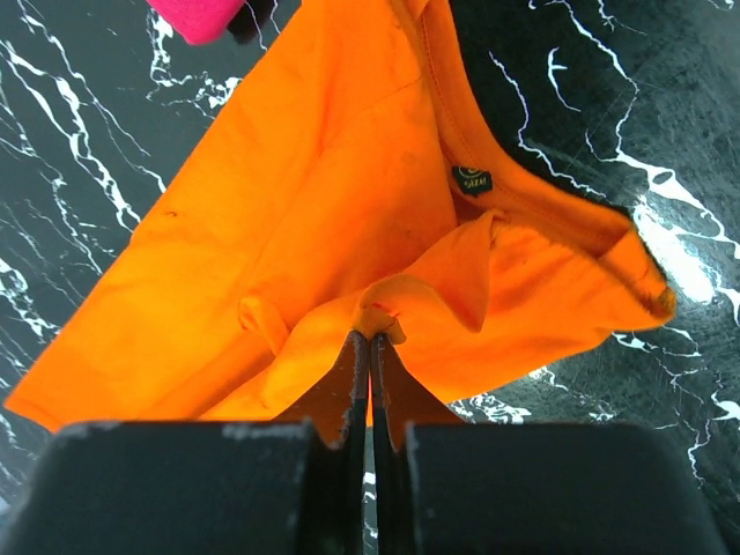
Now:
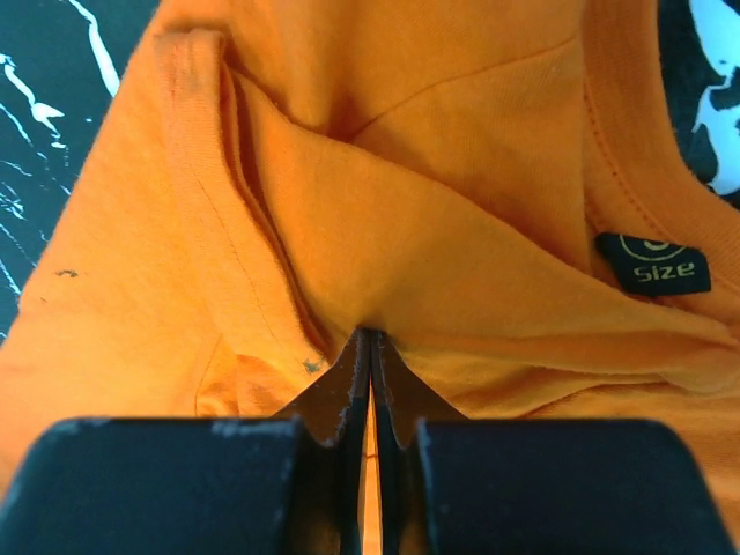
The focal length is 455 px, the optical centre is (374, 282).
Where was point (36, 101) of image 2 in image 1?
[140, 219]
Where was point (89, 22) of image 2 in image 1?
[158, 179]
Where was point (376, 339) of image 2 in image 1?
on the gripper
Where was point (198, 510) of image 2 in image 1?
on the gripper
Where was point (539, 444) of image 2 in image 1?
on the gripper
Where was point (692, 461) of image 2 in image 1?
on the gripper
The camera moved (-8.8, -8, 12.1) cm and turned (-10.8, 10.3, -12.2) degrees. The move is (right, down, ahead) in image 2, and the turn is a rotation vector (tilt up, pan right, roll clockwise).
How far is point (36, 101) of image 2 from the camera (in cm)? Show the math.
Match in image 1: (140, 219)
Lens distortion: small
Corrected for the turn = (140, 219) rotated by (10.8, -10.3, 12.2) degrees = (39, 47)
Shift in y = 47 - 101 = -54 px
Pixels from centre = 47 - 282 = -235 px
Depth = (focal length × move down - pixels from centre × move ahead) / shift = (455 × (-8) - (-235) × 12.1) / (-54) = (-3640 - (-2843.5)) / (-54) = -796.5 / (-54) = 14.8 cm
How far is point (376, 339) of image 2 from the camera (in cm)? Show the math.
Match in image 1: it moves with the camera, so can't triangulate
Depth ≈ 13.3 cm
